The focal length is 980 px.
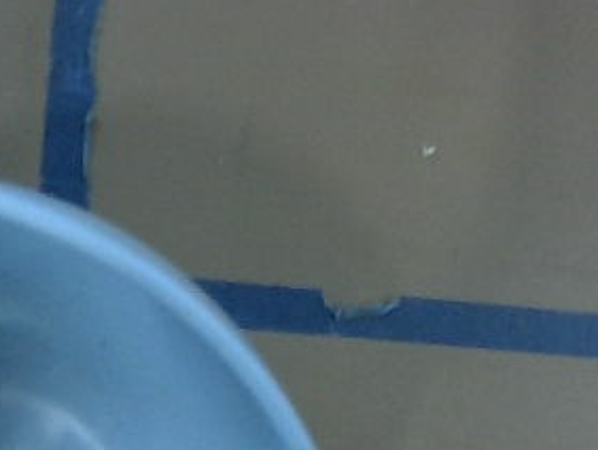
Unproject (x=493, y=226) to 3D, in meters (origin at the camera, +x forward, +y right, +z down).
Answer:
(0.210, 0.040, 0.000)

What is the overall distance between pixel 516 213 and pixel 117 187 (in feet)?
0.273

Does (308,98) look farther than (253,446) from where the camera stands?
Yes

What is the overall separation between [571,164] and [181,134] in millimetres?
82

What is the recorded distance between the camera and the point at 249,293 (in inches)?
7.98

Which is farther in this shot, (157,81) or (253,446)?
(157,81)

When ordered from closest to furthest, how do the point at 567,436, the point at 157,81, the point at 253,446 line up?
the point at 253,446
the point at 157,81
the point at 567,436

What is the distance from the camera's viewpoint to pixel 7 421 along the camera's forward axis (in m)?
0.186

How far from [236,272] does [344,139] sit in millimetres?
35

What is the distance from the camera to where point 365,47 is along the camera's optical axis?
20.0 cm

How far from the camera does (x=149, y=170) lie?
0.196 meters

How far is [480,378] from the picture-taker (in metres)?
0.214

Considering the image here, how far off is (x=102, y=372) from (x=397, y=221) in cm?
6.8

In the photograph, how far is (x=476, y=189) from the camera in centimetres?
20.8

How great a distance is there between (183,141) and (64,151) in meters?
0.024

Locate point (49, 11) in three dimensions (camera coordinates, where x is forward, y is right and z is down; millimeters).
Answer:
(188, -48, -41)

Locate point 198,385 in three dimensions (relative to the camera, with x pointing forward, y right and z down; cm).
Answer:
(17.3, -1.8, 2.8)

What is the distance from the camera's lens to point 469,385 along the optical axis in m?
0.214

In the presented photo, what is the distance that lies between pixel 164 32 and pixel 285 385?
0.077 metres

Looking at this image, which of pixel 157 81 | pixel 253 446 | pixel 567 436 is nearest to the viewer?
pixel 253 446

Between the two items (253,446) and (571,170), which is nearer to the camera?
(253,446)

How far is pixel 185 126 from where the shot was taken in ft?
0.643

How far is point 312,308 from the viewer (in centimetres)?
20.6
